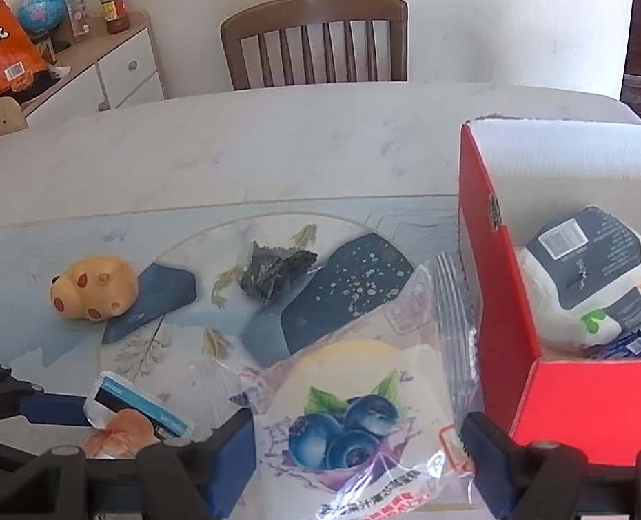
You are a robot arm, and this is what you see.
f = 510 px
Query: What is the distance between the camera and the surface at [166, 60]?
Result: 134.7 centimetres.
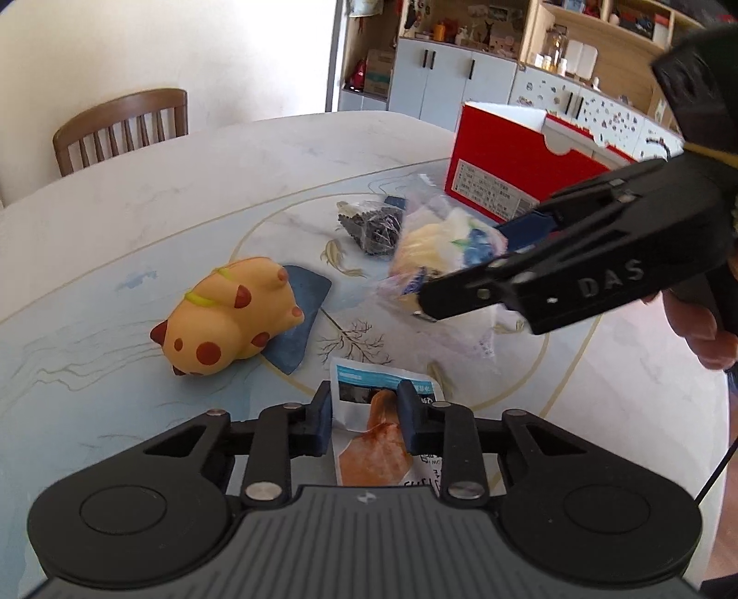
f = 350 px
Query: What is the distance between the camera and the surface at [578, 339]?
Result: 22.9 centimetres.
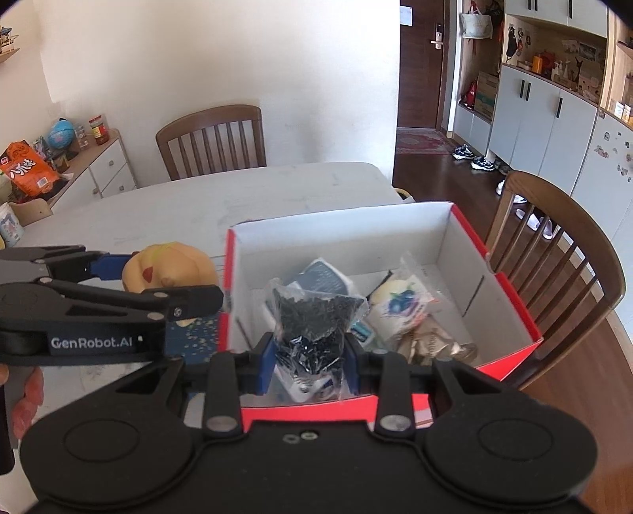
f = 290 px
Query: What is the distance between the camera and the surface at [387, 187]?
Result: 57.1 centimetres.
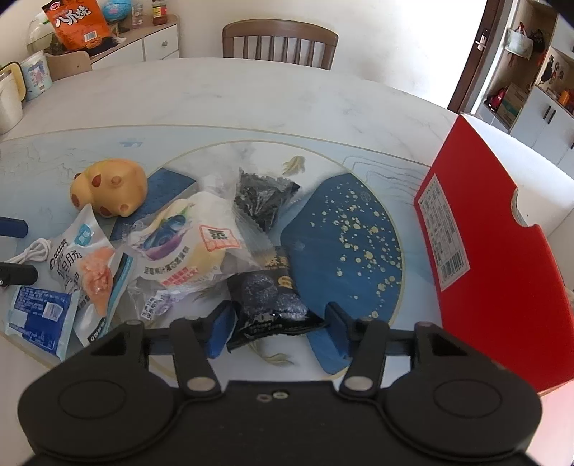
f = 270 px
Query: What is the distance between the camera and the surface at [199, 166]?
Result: 24.8 centimetres.
